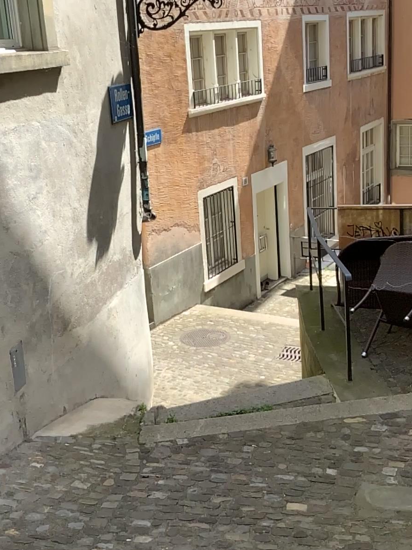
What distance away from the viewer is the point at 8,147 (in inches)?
175

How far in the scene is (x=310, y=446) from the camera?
460 cm

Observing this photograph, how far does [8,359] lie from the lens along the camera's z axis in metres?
4.63

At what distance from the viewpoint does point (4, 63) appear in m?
4.24

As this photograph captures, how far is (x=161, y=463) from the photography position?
14.4 feet

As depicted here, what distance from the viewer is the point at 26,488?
401cm

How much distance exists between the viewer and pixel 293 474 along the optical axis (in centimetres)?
417

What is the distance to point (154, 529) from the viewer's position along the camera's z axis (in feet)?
11.6

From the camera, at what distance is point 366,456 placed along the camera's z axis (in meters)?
4.40
